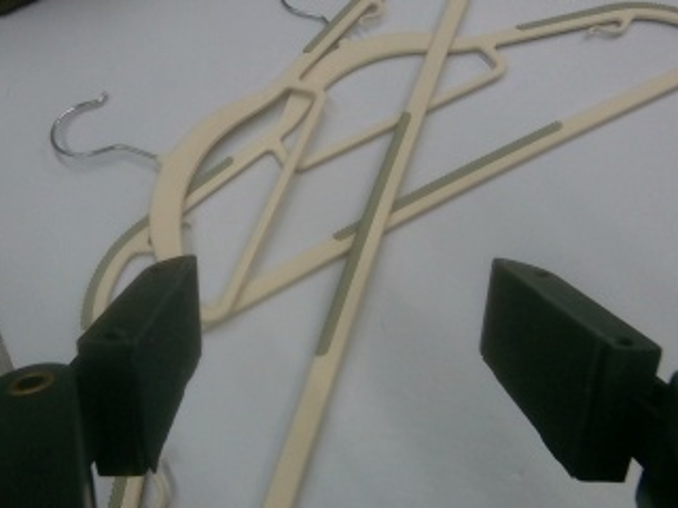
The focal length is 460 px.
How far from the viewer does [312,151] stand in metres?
0.266

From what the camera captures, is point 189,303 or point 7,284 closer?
point 189,303

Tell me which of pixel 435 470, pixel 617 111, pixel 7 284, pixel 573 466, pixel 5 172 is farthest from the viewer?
pixel 617 111

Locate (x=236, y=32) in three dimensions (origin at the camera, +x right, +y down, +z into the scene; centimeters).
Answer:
(-7.0, -15.0, 30.5)

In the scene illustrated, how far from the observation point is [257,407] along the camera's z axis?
20.7 cm

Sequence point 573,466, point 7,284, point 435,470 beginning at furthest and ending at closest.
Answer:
point 7,284 > point 435,470 > point 573,466

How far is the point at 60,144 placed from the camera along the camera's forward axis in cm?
26.3

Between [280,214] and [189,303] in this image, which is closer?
[189,303]

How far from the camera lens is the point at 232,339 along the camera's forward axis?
0.718ft

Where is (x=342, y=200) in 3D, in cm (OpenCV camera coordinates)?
(0.1, -3.0, 25.3)

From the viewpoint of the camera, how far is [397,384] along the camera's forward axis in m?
0.214

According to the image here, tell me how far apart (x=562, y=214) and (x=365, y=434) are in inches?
6.08

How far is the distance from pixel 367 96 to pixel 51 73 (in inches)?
8.19

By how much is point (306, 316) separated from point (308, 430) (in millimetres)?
53

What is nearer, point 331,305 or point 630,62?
point 331,305

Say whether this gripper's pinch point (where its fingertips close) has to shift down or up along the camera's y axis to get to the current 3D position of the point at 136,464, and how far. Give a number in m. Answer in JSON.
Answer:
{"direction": "down", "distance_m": 0.026}

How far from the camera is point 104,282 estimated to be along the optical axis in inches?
8.93

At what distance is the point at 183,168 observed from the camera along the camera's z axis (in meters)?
0.254

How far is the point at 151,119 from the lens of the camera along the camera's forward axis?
0.896 feet

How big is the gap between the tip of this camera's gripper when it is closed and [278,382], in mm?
116

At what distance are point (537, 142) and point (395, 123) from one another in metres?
0.081

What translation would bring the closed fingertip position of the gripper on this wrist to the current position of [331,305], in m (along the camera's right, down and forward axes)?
(-0.003, 0.019, 0.114)

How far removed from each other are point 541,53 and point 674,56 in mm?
80

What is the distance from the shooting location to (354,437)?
0.668ft

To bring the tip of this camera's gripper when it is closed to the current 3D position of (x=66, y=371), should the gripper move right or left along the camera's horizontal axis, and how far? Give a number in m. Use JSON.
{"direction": "left", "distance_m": 0.039}

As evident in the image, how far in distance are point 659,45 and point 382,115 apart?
7.27 inches

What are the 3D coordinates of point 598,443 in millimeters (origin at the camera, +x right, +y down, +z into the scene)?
(40, 29, 74)
